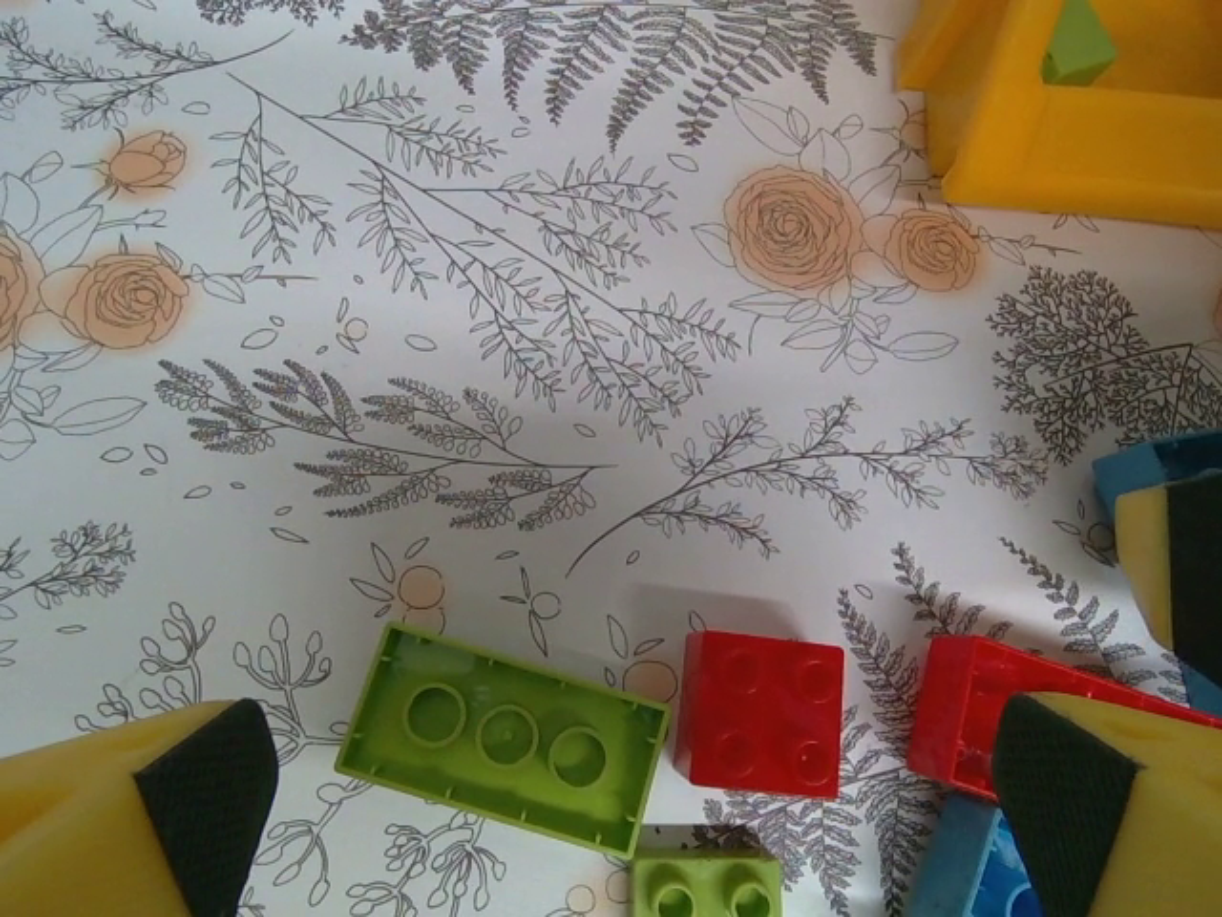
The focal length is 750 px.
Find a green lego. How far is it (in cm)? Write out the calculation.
Location: (516, 744)
Edge pixels: (362, 696), (649, 782)
Apparent span = sqrt((649 - 362)^2 + (782 - 696)^2) = 300 px
Physical span ≈ 6.4 cm
Distance = focal length * physical span / apparent span = 750 * 6.4 / 300 = 16.0 cm
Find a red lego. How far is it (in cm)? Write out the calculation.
Location: (760, 696)
Edge pixels: (679, 706), (839, 721)
Apparent span = sqrt((839 - 679)^2 + (721 - 706)^2) = 161 px
Physical span ≈ 3.4 cm
Distance = focal length * physical span / apparent span = 750 * 3.4 / 161 = 15.8 cm
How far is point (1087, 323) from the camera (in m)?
0.211
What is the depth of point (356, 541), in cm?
17.5
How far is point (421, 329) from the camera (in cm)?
19.0
